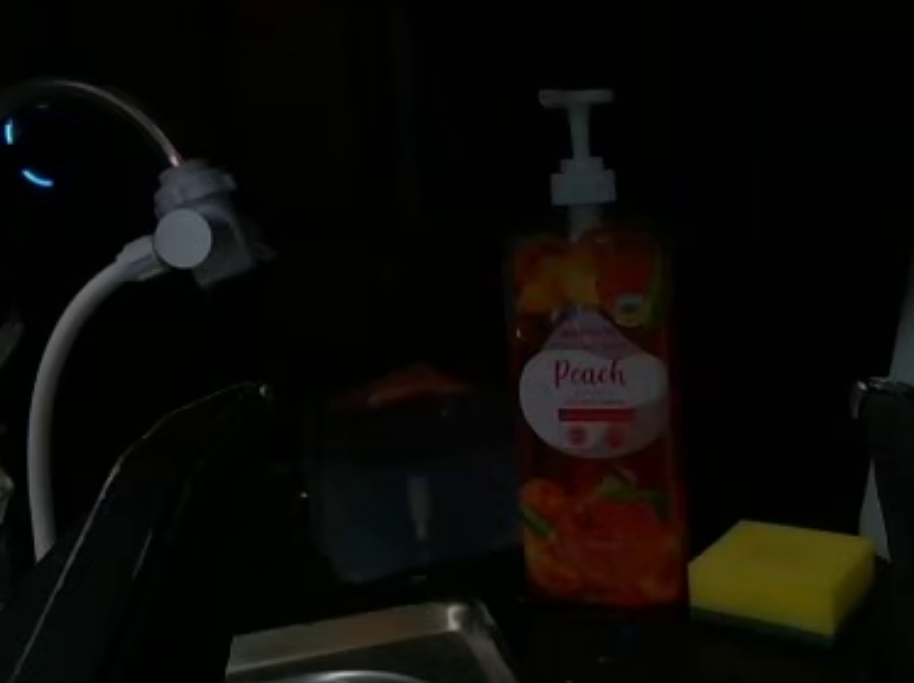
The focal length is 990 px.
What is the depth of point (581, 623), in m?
0.510
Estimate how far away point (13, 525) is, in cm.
52.8
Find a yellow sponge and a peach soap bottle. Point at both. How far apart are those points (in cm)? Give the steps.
Yellow sponge: at (780, 578), depth ≈ 47.5 cm
Peach soap bottle: at (591, 405), depth ≈ 48.7 cm
Difference in the image plane ≈ 12.2 cm
Depth difference = 48.7 - 47.5 = 1.2 cm
Distance = √(difference in the image plane² + depth difference²) = √(12.2² + 1.2²) = 12.3 cm
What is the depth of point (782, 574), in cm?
47.6
